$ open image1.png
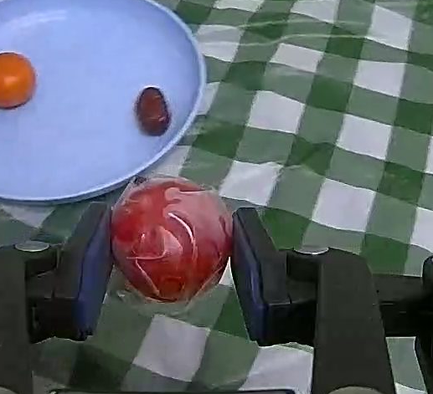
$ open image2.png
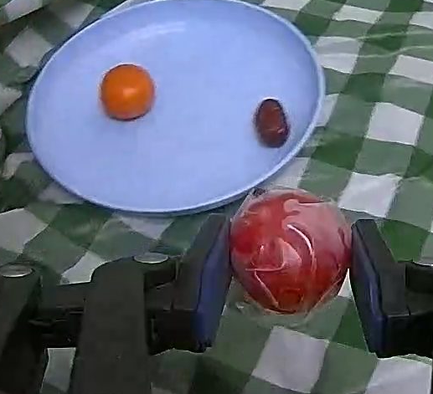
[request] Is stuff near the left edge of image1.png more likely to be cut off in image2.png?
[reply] no
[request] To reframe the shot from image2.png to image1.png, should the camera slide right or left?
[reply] right
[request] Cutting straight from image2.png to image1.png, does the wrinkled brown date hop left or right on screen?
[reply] left
